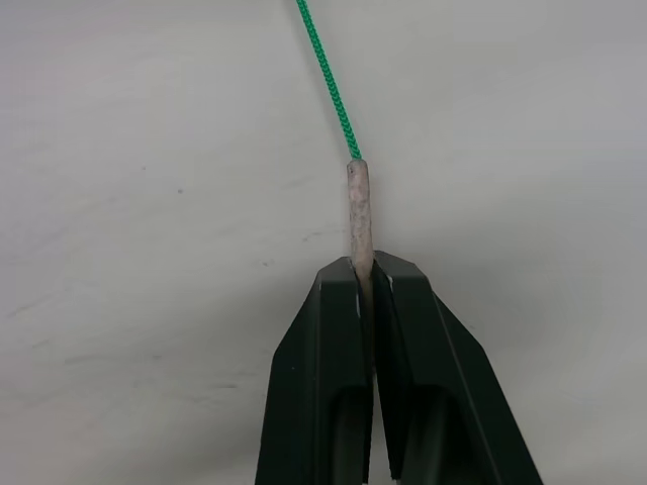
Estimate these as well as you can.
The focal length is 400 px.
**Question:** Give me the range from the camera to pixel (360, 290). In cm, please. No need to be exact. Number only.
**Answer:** 8

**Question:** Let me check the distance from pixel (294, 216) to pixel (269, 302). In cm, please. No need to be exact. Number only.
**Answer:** 2

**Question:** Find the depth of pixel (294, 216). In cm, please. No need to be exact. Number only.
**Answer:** 10

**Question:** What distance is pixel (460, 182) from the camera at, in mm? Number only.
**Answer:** 106

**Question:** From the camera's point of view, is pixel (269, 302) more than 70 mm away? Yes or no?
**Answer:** Yes

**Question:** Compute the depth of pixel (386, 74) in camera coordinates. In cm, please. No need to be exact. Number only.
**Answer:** 10

